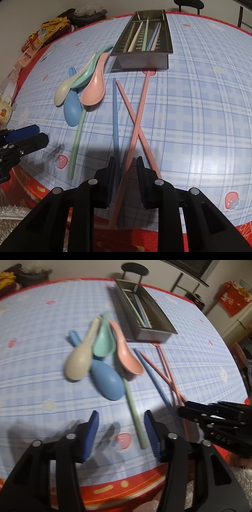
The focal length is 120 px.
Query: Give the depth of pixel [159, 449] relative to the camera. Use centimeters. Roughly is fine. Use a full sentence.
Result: In this image, the depth of pixel [159, 449] is roughly 7 cm.
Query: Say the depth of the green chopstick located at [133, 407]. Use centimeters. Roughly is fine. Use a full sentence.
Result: The green chopstick located at [133, 407] sits 18 cm from the camera.
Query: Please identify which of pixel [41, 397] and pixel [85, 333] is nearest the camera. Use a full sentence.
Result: Of pixel [41, 397] and pixel [85, 333], the one in front from the camera's view is pixel [41, 397].
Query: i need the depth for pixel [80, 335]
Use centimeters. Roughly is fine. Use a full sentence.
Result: Relative to the camera, pixel [80, 335] sits at a depth of 21 cm.
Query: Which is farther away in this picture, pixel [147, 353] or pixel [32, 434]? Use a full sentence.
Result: Given pixel [147, 353] and pixel [32, 434], the farther one from the lens is pixel [147, 353].
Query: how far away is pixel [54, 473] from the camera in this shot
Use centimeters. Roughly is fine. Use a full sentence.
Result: The range from the camera to pixel [54, 473] is 11 cm.
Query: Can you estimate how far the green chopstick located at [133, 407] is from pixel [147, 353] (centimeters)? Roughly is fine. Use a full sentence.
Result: Between pixel [147, 353] and the green chopstick located at [133, 407], the distance is 12 cm.
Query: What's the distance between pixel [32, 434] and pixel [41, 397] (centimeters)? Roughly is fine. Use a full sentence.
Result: As the crow flies, pixel [32, 434] to pixel [41, 397] is 6 cm.
